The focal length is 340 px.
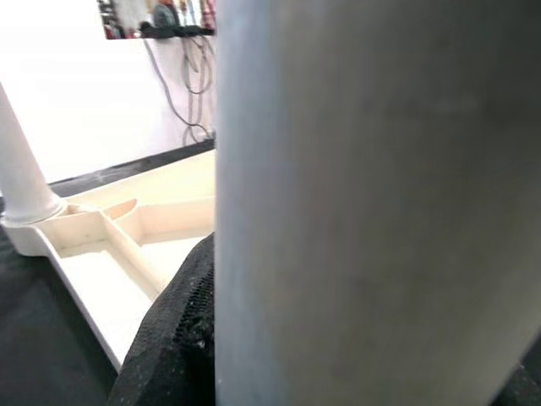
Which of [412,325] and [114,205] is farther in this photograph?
[114,205]

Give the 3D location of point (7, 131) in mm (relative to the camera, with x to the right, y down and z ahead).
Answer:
(-241, -63, 311)

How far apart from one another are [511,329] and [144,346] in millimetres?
62

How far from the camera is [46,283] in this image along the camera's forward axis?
0.255 meters

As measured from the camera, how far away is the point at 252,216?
51 mm

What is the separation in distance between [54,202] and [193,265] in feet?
0.966

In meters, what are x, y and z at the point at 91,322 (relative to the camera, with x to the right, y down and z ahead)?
(-0.113, 0.077, 0.214)

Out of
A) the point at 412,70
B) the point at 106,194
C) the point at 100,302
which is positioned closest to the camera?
the point at 412,70

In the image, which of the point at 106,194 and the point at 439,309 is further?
the point at 106,194

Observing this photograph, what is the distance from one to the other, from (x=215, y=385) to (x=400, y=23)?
0.207 feet

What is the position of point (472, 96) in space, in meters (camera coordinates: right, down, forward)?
(0.022, -0.012, 0.038)

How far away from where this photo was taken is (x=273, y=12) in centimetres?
4.0

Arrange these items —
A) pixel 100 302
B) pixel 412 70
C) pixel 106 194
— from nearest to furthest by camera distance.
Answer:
pixel 412 70 < pixel 100 302 < pixel 106 194

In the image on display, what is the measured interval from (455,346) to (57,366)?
22.1cm

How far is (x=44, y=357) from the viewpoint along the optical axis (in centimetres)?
20.1

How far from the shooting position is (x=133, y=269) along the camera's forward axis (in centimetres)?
26.9

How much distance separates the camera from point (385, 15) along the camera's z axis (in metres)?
0.037

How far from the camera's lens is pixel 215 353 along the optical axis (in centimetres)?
6.1

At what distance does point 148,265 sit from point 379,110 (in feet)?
0.787

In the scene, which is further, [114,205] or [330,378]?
[114,205]

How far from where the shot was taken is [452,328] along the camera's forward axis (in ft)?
0.166

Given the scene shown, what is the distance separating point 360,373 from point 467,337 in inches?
0.68

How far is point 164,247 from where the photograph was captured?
29.2 cm
